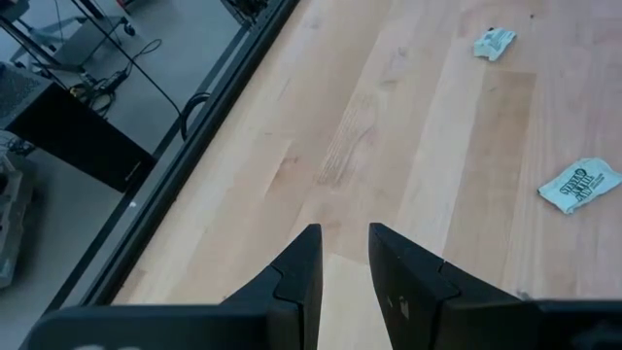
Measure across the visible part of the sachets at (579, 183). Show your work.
Real size ≈ 3.3 cm
Edge pixels: (569, 166), (590, 200)
Size in the image = √((590 - 569)² + (200 - 166)²) = 40 px
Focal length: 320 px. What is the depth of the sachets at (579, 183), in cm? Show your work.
Depth = focal length × real size / size in the image = 320 × 3.3 / 40 = 26.4 cm
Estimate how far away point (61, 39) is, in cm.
263.7
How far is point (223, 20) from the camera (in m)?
2.368
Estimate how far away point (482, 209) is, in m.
0.280
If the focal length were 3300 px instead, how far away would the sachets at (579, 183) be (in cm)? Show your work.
Depth = focal length × real size / size in the image = 3300 × 3.3 / 40 = 272.2 cm
